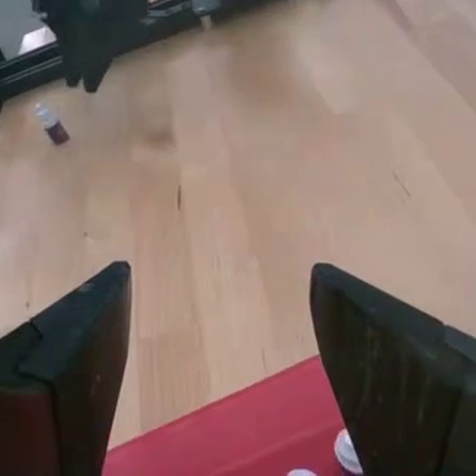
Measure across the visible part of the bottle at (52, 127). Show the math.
Real size ≈ 4.9 cm
Opposite edges: (39, 104), (63, 144)
Size in pixels = √((63 − 39)² + (144 − 104)²) = 47 px
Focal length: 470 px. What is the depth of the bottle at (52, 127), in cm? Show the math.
Distance from the camera = focal length × real size ÷ size in pixels = 470 × 4.9 ÷ 47 = 49.0 cm
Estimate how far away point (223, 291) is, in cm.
33.1
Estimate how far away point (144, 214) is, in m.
0.409
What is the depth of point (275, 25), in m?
0.534
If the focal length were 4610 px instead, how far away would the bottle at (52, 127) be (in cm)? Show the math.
Distance from the camera = focal length × real size ÷ size in pixels = 4610 × 4.9 ÷ 47 = 480.6 cm
